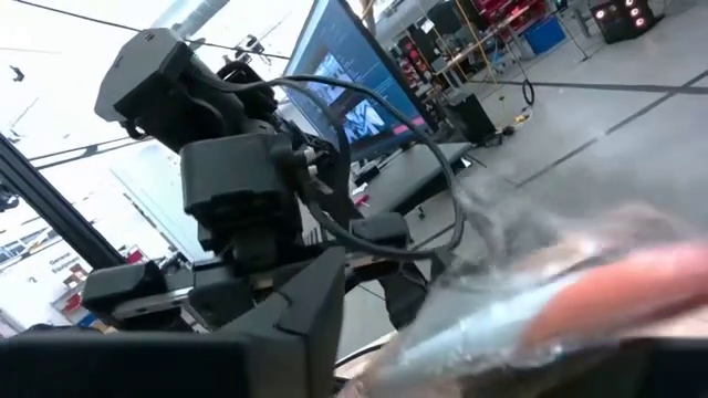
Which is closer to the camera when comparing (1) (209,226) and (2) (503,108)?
(1) (209,226)

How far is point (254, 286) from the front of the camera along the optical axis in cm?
19.7

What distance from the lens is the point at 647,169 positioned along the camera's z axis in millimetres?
2065

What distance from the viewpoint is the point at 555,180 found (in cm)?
260.0

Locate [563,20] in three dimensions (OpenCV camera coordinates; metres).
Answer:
(3.230, -2.771, 5.480)

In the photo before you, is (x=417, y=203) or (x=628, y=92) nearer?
(x=417, y=203)

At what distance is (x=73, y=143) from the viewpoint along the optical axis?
3.370m

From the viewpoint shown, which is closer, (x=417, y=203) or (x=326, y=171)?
(x=326, y=171)

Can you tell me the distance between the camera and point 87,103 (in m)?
3.376

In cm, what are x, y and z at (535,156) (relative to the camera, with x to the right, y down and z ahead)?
(156.6, -37.5, 307.6)

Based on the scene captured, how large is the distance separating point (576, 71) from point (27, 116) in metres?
5.640

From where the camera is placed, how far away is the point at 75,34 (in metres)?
3.137

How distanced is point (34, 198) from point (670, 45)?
4.504 metres

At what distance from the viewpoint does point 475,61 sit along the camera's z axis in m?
5.787

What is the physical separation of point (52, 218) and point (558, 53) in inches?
245.86

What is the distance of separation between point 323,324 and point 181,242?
432.4 centimetres

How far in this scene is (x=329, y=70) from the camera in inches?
40.53
